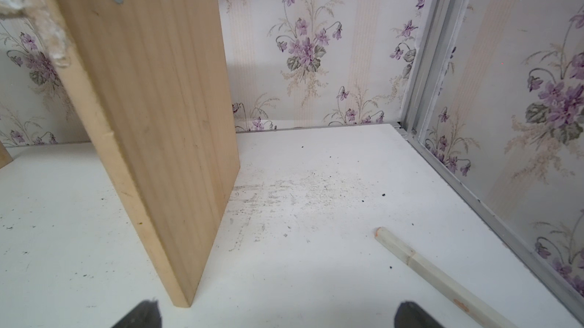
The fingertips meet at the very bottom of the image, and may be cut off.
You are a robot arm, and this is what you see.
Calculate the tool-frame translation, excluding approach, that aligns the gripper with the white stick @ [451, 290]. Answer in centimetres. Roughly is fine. Go 15 centimetres to the right and 9 centimetres down.
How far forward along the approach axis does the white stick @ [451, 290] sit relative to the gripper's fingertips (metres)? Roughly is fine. The white stick @ [451, 290]: 0.08 metres.
